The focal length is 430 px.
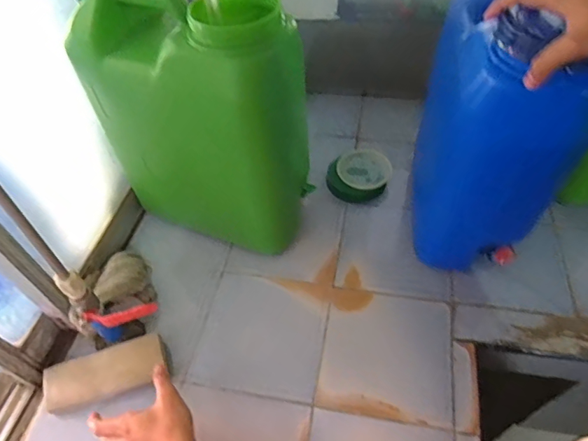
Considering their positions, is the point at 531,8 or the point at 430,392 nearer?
the point at 531,8

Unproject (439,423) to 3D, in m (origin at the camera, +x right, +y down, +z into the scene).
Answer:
(0.204, 0.285, 0.598)

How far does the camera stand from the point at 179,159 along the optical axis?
0.665 m

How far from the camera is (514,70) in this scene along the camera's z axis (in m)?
0.447

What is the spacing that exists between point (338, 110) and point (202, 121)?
526mm

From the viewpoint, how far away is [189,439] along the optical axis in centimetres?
50.1

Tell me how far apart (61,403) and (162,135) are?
1.360 feet

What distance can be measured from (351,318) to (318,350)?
8.1cm

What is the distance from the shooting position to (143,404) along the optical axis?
657mm

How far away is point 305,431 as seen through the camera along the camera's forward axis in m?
0.605

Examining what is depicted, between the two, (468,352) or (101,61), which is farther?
(468,352)

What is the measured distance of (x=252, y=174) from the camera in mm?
666

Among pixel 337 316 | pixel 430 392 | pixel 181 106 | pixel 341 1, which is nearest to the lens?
pixel 181 106

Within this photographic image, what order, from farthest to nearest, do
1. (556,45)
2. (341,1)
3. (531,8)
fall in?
(341,1), (531,8), (556,45)

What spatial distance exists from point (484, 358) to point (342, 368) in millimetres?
271

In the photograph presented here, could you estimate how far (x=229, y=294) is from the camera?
2.447 feet

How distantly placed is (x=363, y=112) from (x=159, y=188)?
552 millimetres

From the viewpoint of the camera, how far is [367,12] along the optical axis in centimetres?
96.3

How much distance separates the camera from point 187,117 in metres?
0.584

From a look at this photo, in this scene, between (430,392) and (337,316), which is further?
(337,316)

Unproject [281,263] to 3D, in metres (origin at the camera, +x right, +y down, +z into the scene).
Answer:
(-0.023, 0.079, 0.797)

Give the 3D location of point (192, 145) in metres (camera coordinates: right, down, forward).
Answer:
(-0.147, -0.109, 0.630)

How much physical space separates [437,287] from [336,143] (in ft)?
1.317
